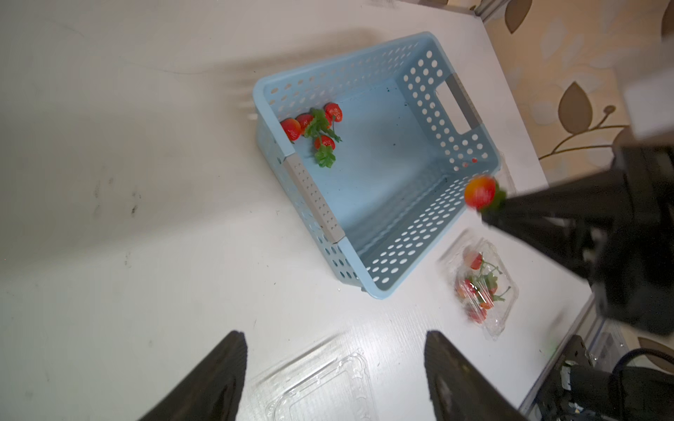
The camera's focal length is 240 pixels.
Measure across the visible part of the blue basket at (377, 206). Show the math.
Actual size: about 20.7 cm
Edges: (329, 59), (434, 244)
Apparent size = sqrt((434 - 329)^2 + (244 - 59)^2) = 213 px
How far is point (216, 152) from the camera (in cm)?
24.8
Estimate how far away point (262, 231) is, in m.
0.252
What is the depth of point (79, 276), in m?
0.184
